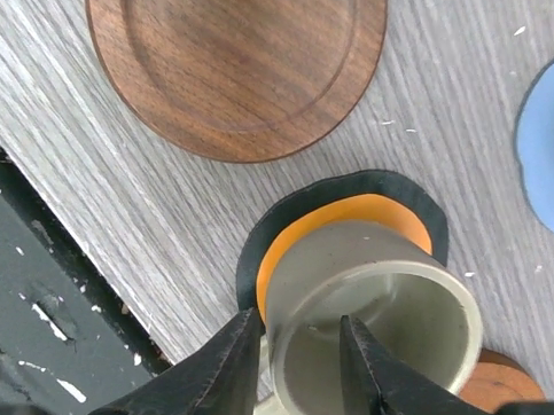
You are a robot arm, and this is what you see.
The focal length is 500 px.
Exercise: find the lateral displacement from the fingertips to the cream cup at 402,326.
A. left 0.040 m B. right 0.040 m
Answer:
B
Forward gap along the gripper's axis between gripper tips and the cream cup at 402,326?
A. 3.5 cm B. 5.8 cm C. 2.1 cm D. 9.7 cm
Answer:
C
